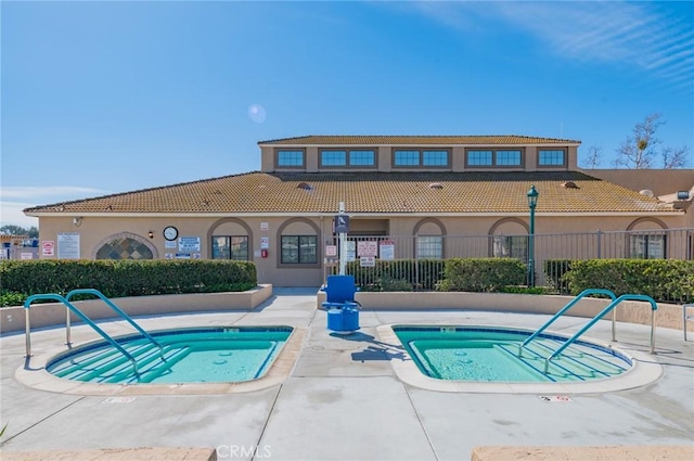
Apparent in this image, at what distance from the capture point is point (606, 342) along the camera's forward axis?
871 cm

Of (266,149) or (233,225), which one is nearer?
(233,225)

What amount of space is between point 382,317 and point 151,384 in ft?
23.0

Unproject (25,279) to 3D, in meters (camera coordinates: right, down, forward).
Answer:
(-9.18, 1.39, 11.44)

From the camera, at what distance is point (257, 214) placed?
1859 centimetres

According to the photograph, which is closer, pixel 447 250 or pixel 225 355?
pixel 225 355

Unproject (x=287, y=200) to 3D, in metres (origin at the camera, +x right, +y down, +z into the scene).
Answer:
(-2.96, -1.52, 20.06)

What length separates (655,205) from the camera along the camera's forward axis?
62.9ft

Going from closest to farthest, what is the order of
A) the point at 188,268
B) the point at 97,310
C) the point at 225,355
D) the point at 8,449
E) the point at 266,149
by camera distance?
1. the point at 8,449
2. the point at 225,355
3. the point at 97,310
4. the point at 188,268
5. the point at 266,149

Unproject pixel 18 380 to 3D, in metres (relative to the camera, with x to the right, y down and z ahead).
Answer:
(-5.18, 2.37, 6.33)

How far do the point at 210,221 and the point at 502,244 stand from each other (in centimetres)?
1367

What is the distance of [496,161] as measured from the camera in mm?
25078

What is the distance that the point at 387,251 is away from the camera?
1472cm

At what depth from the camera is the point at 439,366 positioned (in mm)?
7910

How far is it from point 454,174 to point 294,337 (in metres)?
18.2

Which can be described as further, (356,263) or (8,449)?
(356,263)

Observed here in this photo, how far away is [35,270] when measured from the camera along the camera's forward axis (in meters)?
11.6

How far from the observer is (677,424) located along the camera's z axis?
477 centimetres

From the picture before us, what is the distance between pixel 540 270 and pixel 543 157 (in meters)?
9.84

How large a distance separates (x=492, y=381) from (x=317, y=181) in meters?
17.9

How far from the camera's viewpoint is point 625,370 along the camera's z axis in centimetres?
719

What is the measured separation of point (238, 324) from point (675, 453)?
380 inches

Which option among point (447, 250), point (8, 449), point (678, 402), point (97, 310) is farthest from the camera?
point (447, 250)
